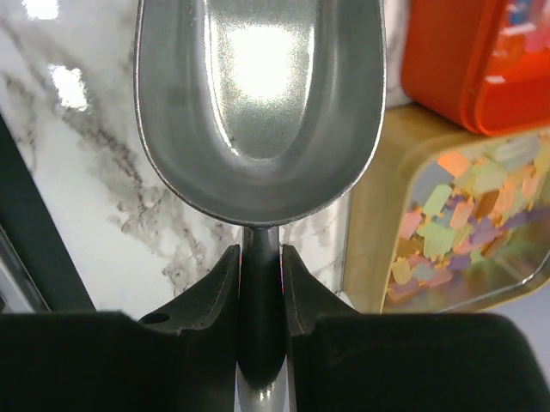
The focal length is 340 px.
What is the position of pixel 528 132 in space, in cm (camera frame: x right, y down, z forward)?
(13.3, -4.0, 17.7)

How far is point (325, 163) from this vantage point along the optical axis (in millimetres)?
127

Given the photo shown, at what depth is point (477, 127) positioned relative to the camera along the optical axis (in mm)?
162

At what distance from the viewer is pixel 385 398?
29mm

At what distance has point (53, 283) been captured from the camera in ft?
0.69

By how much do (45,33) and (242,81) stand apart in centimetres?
8.7

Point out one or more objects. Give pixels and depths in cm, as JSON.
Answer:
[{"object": "empty scoop", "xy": [258, 95], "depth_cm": 12.8}]

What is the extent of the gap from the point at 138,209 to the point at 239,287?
0.12 m

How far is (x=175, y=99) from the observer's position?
0.12 metres

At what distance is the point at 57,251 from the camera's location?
7.81 inches

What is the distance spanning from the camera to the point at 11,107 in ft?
0.49

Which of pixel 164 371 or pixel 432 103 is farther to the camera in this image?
pixel 432 103

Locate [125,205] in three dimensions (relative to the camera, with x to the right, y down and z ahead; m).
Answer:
(-0.088, -0.001, 0.194)

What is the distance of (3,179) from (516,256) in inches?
16.06

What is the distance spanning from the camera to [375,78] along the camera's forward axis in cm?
12.2

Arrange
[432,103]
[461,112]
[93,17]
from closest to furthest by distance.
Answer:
[93,17] < [461,112] < [432,103]

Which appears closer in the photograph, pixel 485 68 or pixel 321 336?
pixel 321 336

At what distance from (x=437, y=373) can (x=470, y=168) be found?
259 millimetres
